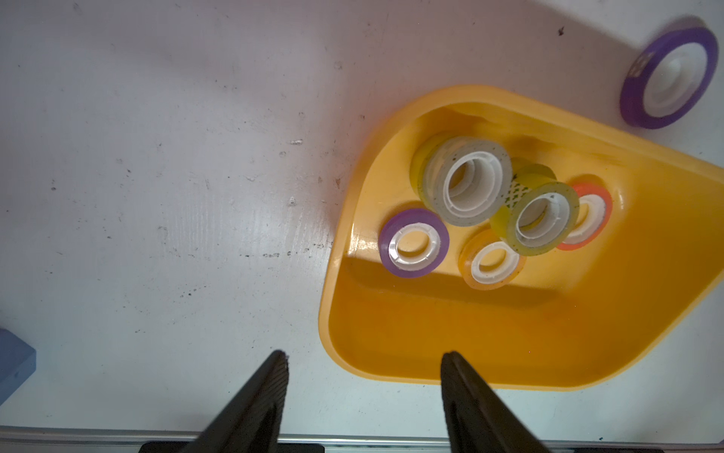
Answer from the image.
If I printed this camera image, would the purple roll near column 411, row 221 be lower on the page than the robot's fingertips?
No.
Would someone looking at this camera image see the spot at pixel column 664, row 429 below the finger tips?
Yes.
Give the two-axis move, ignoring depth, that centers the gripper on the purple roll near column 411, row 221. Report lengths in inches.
Just 1.4 inches to the right and 0.3 inches up.
